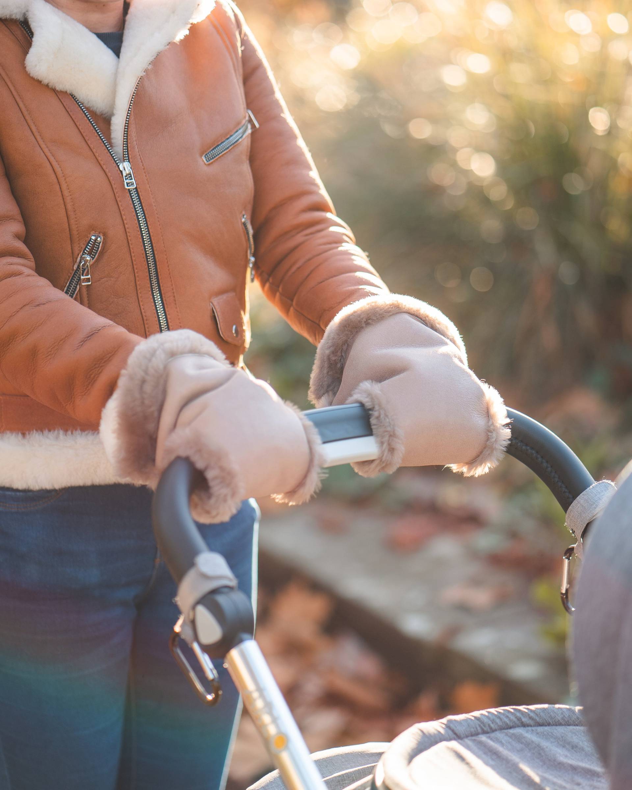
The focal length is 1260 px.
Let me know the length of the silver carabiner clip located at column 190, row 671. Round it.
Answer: 0.1 metres
